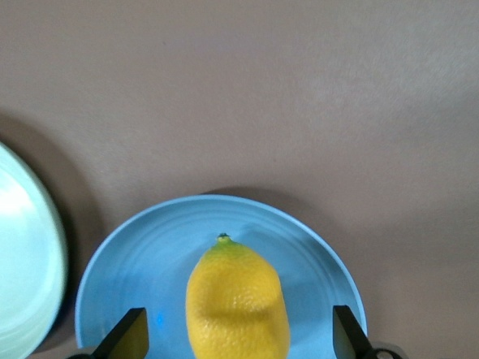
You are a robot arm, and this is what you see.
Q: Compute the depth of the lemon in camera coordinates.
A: Approximately 0.165 m.
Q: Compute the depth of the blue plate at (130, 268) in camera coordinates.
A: Approximately 0.215 m.
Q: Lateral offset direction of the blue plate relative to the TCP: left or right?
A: It's left for the blue plate.
